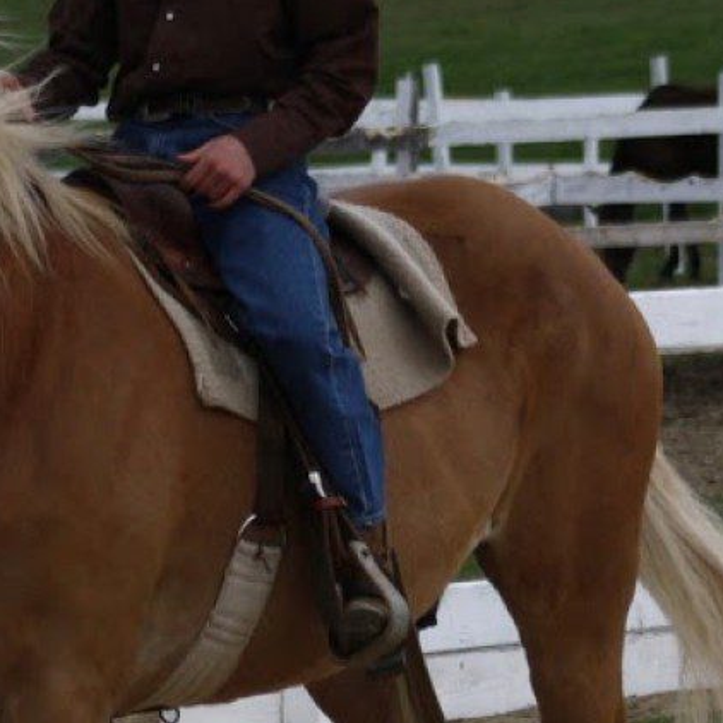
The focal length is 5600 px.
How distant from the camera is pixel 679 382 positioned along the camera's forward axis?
3729cm

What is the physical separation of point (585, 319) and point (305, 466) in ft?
5.57

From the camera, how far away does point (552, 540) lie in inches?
466

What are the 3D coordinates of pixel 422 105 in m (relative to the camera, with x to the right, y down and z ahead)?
(0.47, -1.99, 43.67)

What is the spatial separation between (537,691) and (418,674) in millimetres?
298

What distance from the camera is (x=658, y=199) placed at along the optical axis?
137 feet

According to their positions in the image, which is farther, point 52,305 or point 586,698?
point 586,698

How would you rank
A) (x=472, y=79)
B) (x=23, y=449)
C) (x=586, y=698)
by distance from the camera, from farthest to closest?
(x=472, y=79) → (x=586, y=698) → (x=23, y=449)

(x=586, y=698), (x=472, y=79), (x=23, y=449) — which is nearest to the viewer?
(x=23, y=449)

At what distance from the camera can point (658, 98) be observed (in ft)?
162

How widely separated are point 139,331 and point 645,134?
3396cm

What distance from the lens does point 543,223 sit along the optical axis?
40.3 ft

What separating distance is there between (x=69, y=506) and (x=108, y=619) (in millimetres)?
204

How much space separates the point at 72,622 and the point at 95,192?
139 cm

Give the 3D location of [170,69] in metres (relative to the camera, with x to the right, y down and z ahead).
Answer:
(-0.37, -0.56, 10.72)

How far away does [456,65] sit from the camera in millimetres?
77650

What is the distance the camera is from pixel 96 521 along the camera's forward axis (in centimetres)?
958

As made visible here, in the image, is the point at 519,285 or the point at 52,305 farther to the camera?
the point at 519,285

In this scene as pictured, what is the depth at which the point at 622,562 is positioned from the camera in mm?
11986

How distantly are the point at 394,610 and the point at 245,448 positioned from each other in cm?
42

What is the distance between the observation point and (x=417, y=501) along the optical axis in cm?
1111

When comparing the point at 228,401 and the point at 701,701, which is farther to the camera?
the point at 701,701

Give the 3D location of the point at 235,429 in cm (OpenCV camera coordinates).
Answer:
(-23, 12, 1029)
